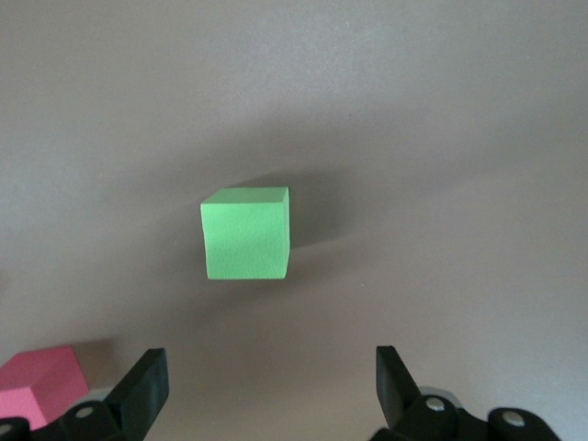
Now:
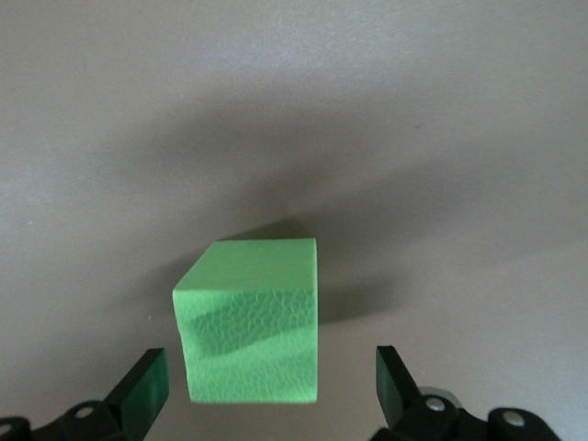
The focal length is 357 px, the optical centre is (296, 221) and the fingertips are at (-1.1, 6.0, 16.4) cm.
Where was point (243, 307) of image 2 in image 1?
[241, 214]
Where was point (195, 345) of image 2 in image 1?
[212, 239]
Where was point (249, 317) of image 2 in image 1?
[244, 221]
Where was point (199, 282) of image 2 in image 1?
[216, 201]
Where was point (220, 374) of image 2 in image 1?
[226, 259]
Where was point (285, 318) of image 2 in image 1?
[265, 221]
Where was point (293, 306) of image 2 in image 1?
[270, 214]
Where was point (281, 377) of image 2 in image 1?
[264, 261]
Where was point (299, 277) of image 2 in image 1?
[274, 199]
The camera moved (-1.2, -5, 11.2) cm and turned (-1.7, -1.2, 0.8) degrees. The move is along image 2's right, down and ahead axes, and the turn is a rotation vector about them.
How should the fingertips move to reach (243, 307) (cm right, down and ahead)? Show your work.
In image 1: (241, 214)
Lens distortion: small
With the camera's turn undone = (241, 214) rotated by (1.7, 1.2, -0.8) degrees = (248, 204)
Parallax in y = 204 - 307 = -103 px
Pixels from centre = 204 - 221 = -17 px
Depth = (focal length · move down - pixels from centre · move ahead) / parallax = (357 · (-5) - (-17) · 11.2) / (-103) = (-1785 - (-190.4)) / (-103) = -1594.6 / (-103) = 15.5 cm
Right of the camera = (x - centre x) · depth / focal length = (243 - 296) · 15.5 / 357 = -2.3 cm
Down from the camera = (y - centre y) · depth / focal length = (307 - 221) · 15.5 / 357 = 3.7 cm
Offset = (right, down, depth) - fingertips = (-2.3, 3.7, 15.5) - (-1.1, 6.0, 16.4) = (-1.2, -2.3, -0.9) cm
Between the fingers? no
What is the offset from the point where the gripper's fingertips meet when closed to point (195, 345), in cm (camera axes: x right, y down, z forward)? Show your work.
In image 1: (212, 239)
Lens distortion: small
With the camera's turn undone = (212, 239) rotated by (1.7, 1.2, -0.8) degrees = (220, 229)
Parallax in y = 229 - 345 = -116 px
Pixels from centre = 229 - 221 = 8 px
Depth = (focal length · move down - pixels from centre · move ahead) / parallax = (357 · (-5) - 8 · 11.2) / (-116) = (-1785 - 89.6) / (-116) = -1874.6 / (-116) = 16.2 cm
Right of the camera = (x - centre x) · depth / focal length = (195 - 296) · 16.2 / 357 = -4.6 cm
Down from the camera = (y - centre y) · depth / focal length = (345 - 221) · 16.2 / 357 = 5.6 cm
Offset = (right, down, depth) - fingertips = (-4.6, 5.6, 16.2) - (-1.1, 6.0, 16.4) = (-3.5, -0.4, -0.2) cm
Between the fingers? maybe
